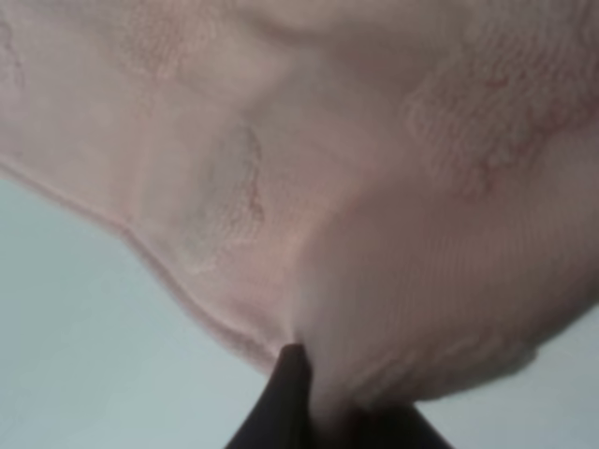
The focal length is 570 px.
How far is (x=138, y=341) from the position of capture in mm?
138

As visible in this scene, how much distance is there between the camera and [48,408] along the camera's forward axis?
0.148m

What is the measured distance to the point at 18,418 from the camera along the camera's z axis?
0.152 meters

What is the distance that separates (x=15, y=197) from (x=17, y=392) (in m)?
0.052

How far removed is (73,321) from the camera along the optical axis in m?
0.142

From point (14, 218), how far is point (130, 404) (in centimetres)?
5.4

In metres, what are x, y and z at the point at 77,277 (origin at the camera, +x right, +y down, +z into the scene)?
(-0.053, 0.013, 0.138)

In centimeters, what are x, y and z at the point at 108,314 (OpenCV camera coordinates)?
(-4.6, 2.2, 13.8)

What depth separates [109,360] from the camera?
0.467ft

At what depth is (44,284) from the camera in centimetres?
14.2

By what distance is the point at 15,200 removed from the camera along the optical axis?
13.5 centimetres

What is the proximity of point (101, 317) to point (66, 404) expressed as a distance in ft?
0.088

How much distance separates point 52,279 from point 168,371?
0.037 meters

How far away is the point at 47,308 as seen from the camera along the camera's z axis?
0.144 m
